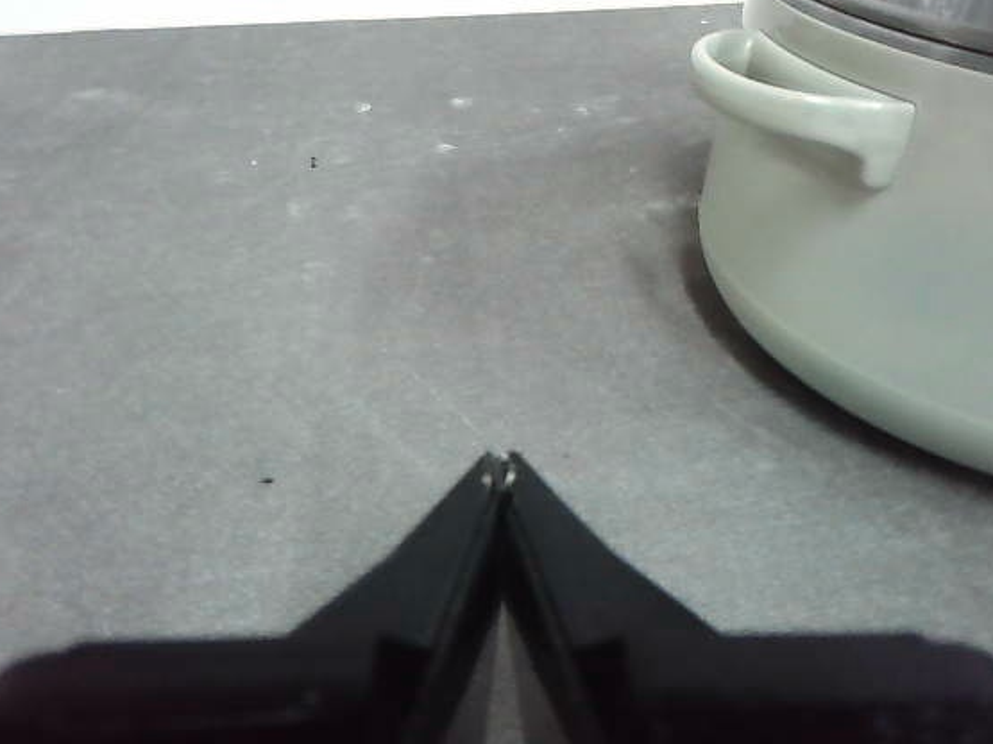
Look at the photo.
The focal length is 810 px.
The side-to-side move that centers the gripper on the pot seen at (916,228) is 11.5 cm right.
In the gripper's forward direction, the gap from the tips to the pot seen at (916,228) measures 10.4 cm.
